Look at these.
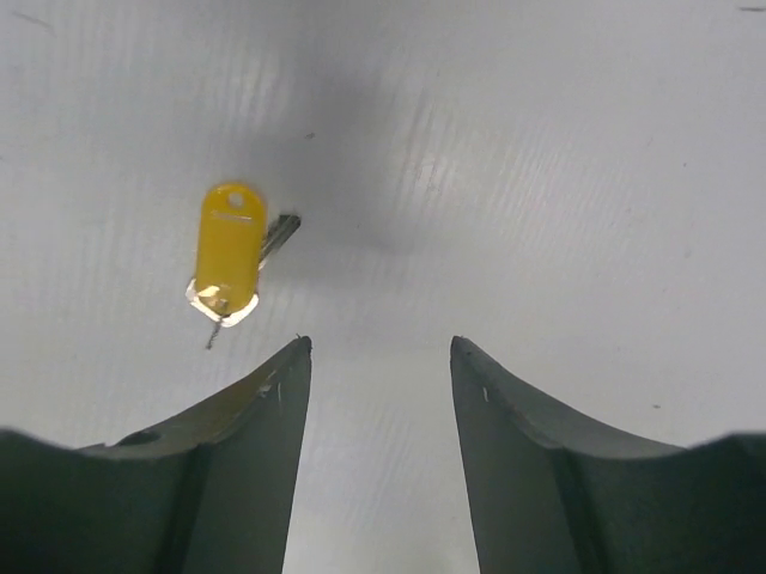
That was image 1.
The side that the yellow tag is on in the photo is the left.
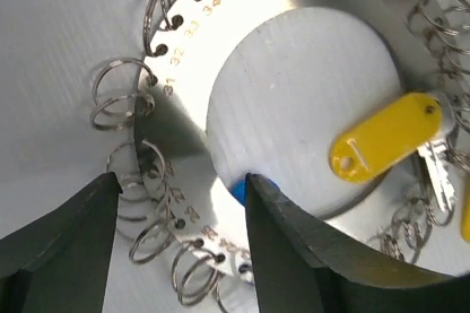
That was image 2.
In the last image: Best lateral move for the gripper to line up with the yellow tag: right.
